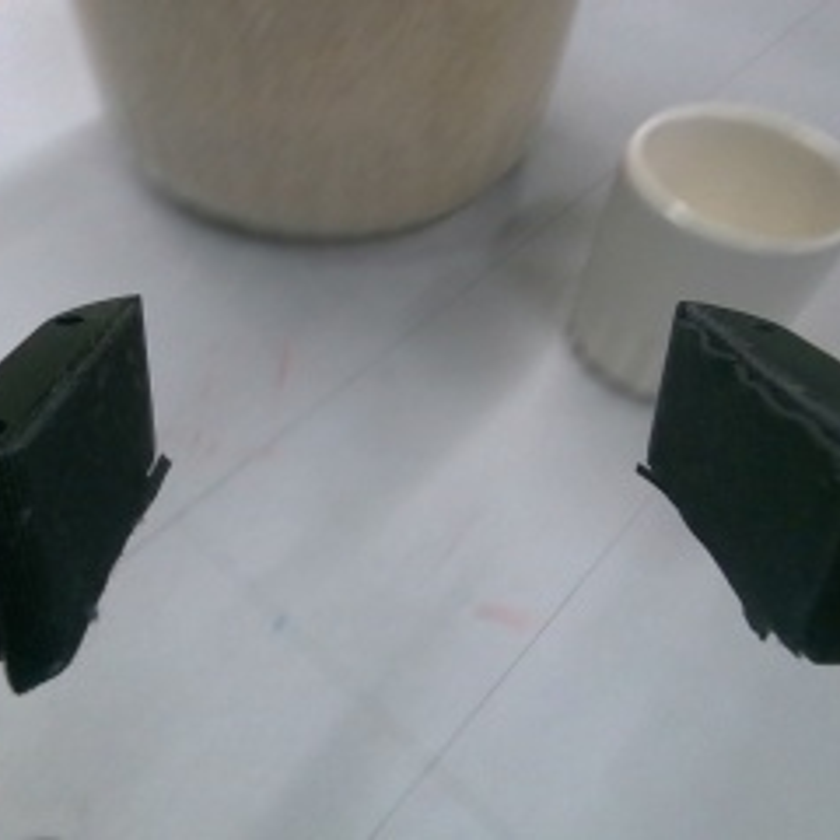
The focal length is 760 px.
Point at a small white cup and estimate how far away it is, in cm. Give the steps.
Location: (733, 183)
Opposite edges: (640, 392), (779, 113)
Apparent size = sqrt((779 - 640)^2 + (392 - 113)^2) = 312 px
Actual size ≈ 8.8 cm
Distance from the camera = focal length * actual size / apparent size = 760 * 8.8 / 312 = 21.4 cm
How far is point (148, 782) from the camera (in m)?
0.169
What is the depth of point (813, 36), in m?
0.391
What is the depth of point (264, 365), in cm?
24.4
